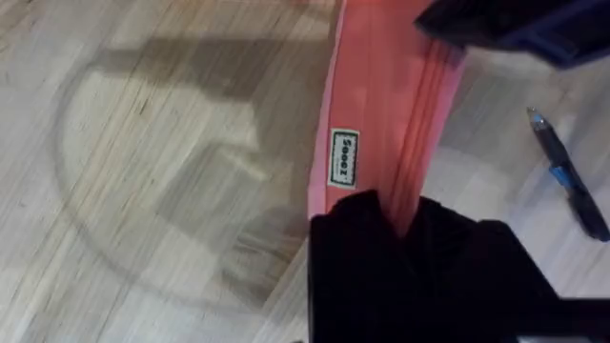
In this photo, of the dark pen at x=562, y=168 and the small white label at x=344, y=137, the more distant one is the dark pen.
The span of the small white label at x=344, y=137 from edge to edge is 1.6cm.
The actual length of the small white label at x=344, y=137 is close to 3.3cm.
